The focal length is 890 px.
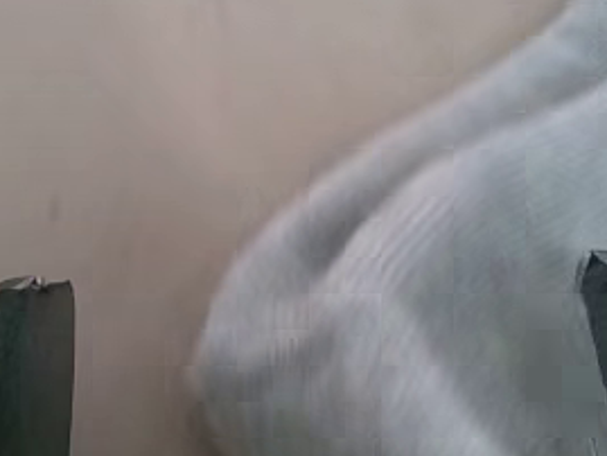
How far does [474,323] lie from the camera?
0.107 m

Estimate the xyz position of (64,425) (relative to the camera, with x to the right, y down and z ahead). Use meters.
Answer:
(-0.023, 0.019, 0.083)

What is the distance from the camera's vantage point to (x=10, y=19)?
0.450 feet

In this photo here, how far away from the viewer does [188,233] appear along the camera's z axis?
0.123m

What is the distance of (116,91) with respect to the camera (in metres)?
0.135

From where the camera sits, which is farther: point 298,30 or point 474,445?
point 298,30

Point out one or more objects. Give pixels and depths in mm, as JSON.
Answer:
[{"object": "fabric", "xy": [508, 396], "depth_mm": 106}]

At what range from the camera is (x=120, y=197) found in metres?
0.124

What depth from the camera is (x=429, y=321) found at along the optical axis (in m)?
0.100

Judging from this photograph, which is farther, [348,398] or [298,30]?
[298,30]

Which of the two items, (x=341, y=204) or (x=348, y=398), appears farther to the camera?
(x=341, y=204)

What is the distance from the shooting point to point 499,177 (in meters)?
0.117

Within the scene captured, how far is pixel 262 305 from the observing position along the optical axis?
11.1cm

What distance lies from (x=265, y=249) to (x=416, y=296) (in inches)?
1.21

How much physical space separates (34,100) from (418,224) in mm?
62

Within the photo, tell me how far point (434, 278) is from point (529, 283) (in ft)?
0.059

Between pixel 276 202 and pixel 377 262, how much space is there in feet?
0.119

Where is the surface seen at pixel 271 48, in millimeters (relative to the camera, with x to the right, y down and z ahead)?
(-5, -30, 150)
